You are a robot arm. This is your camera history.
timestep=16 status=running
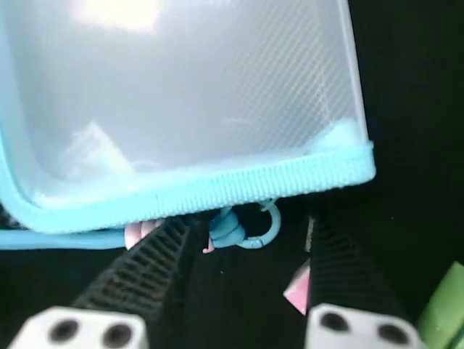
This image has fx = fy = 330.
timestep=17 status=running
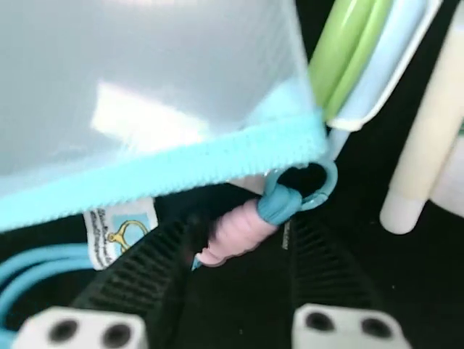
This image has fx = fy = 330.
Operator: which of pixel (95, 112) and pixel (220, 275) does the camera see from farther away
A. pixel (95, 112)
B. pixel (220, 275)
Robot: B
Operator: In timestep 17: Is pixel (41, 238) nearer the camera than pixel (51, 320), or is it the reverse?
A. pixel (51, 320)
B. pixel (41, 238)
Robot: A
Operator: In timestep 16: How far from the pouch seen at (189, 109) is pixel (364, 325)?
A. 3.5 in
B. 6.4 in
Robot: A
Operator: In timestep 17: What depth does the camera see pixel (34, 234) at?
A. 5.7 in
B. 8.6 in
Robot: A
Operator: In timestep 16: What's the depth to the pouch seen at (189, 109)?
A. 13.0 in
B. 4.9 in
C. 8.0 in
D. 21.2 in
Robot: B
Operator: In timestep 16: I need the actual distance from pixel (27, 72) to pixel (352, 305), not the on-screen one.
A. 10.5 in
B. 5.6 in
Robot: B
